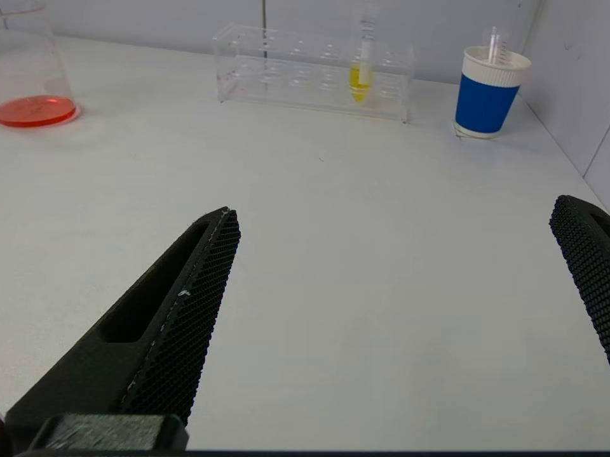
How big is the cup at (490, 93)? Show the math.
Real span: about 8.8 cm
Edges: (481, 138), (496, 64)
Apparent span = sqrt((496 - 481)^2 + (138 - 64)^2) = 76 px
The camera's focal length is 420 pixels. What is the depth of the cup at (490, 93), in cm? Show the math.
Depth = focal length * real span / apparent span = 420 * 8.8 / 76 = 48.6 cm
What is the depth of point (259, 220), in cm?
33.8
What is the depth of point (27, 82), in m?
0.390
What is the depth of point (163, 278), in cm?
9.5
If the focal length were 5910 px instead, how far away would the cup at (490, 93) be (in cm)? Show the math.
Depth = focal length * real span / apparent span = 5910 * 8.8 / 76 = 684.3 cm
